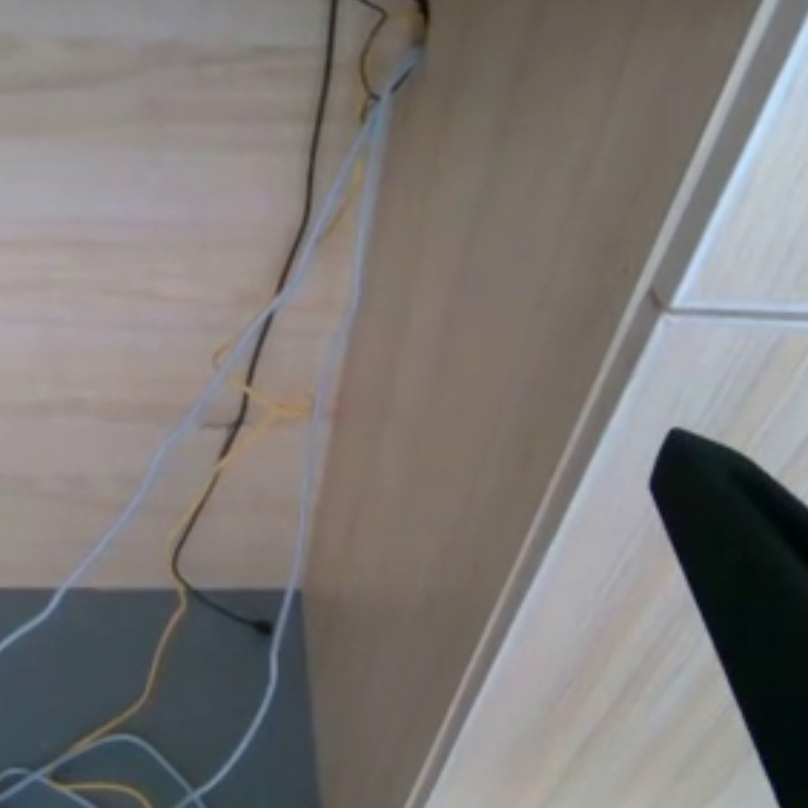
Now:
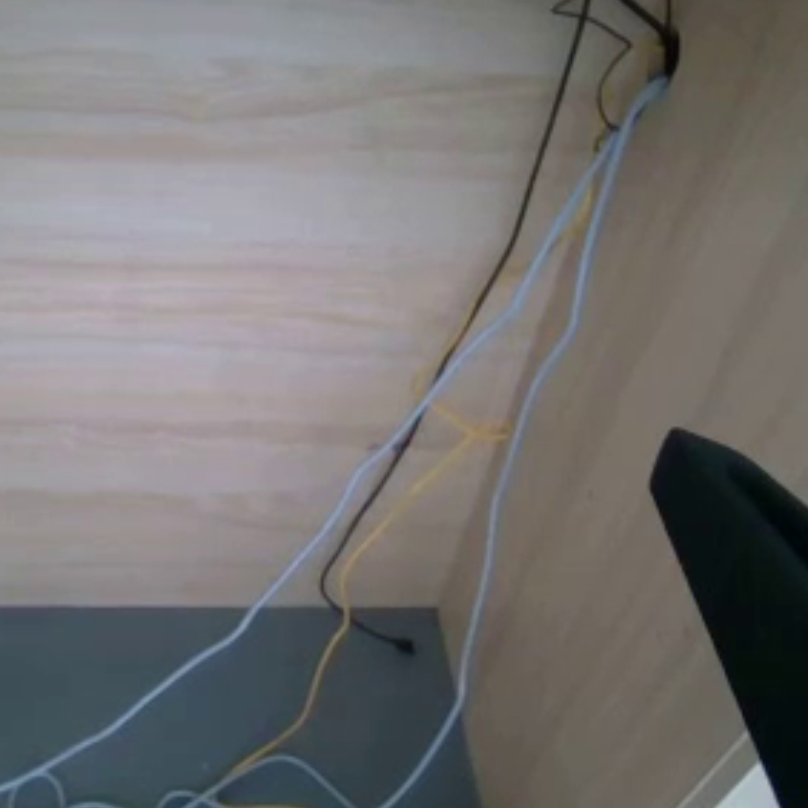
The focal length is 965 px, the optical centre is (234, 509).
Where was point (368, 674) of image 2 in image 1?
[219, 655]
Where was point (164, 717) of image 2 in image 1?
[10, 696]
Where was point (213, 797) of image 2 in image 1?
[47, 775]
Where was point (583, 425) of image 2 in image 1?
[374, 400]
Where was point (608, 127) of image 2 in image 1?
[371, 97]
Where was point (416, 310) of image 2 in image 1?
[225, 287]
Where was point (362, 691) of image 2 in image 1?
[212, 673]
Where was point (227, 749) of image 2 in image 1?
[69, 727]
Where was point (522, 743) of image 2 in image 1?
[340, 722]
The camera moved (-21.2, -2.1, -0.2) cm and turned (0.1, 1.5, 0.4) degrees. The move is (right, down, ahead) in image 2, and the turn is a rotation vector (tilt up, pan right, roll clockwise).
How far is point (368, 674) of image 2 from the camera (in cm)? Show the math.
Match in image 1: (219, 655)
Lens distortion: small
Without the rotation = (219, 655) rotated by (-0.1, -1.5, -0.4) degrees = (195, 657)
Parallax in x = 195 − 368 = -173 px
Pixels from centre = 195 − 234 = -39 px
Depth = (focal length × move right − pixels from centre × move ahead) ÷ parallax = (965 × (-21.2) − (-39) × (-0.2)) ÷ (-173) = (-20458 − 7.8) ÷ (-173) = -20465.8 ÷ (-173) = 118.3 cm
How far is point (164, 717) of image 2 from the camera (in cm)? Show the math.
Match in image 1: (10, 696)
Lens distortion: small
Without the rotation = (10, 696) rotated by (-0.1, -1.5, -0.4) degrees = (-16, 701)
Parallax in x = -16 − 164 = -180 px
Pixels from centre = -16 − 234 = -250 px
Depth = (focal length × move right − pixels from centre × move ahead) ÷ parallax = (965 × (-21.2) − (-250) × (-0.2)) ÷ (-180) = (-20458 − 50) ÷ (-180) = -20508 ÷ (-180) = 113.9 cm
